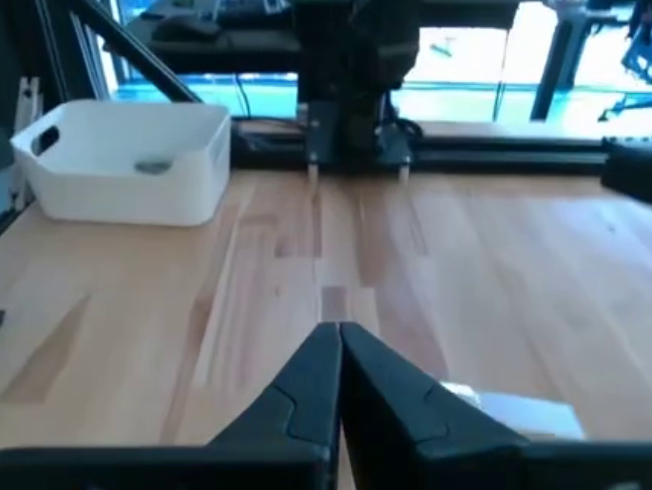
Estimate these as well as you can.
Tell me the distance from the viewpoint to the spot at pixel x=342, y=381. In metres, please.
approx. 0.081m
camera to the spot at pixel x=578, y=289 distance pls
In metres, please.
approx. 0.429m
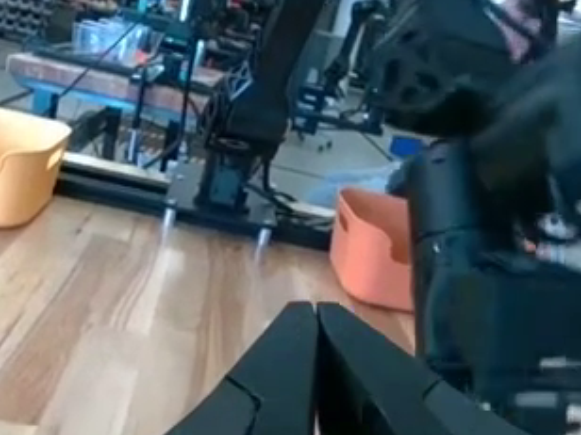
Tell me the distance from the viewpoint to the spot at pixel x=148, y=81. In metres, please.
approx. 1.689m
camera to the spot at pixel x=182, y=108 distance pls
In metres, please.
approx. 1.702m
